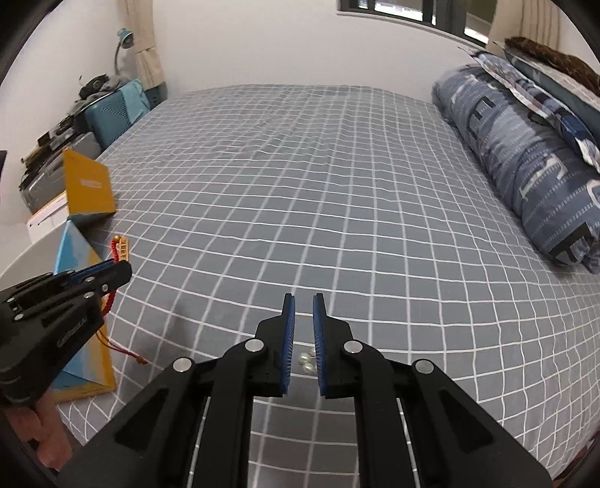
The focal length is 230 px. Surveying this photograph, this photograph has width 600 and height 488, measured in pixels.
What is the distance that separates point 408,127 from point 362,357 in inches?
31.65

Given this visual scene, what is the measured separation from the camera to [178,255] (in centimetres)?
31.6

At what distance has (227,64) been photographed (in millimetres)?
821

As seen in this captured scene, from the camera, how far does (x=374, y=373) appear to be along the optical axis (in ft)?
0.200

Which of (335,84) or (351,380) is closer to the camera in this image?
(351,380)

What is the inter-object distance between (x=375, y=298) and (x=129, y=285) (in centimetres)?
35.6

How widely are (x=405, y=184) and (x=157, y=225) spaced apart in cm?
51.1

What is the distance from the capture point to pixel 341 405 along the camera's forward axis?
192 mm

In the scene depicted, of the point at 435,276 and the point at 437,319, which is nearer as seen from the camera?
the point at 437,319

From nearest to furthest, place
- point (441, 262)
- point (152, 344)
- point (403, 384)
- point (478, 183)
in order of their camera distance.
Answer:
point (403, 384) → point (152, 344) → point (441, 262) → point (478, 183)

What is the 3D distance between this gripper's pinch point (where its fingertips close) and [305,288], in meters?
0.158

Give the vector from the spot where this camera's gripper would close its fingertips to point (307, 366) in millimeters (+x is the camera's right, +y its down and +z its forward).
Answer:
(0, 92, 91)

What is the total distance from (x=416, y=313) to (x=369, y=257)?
0.104 m

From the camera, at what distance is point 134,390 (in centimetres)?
17.8

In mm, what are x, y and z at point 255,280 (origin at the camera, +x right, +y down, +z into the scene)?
(-67, 47, 292)

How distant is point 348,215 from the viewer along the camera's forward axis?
15.21 inches

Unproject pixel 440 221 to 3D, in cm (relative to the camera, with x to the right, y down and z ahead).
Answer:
(25.0, -4.2, 38.0)

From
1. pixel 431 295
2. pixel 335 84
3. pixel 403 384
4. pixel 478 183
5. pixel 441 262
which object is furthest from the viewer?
pixel 335 84

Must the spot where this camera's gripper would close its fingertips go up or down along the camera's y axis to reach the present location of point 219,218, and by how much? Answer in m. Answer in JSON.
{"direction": "up", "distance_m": 0.081}

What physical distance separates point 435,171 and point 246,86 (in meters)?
0.907

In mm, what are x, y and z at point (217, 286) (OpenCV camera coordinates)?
(-116, 55, 283)

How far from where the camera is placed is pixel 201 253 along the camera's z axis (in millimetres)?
322

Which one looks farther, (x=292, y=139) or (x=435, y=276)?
(x=292, y=139)

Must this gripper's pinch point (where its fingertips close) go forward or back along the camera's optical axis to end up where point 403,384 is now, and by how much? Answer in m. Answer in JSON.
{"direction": "back", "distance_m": 0.068}

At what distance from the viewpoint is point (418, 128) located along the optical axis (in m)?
0.661

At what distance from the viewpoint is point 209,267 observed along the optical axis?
0.303 meters

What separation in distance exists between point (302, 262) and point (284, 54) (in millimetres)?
991
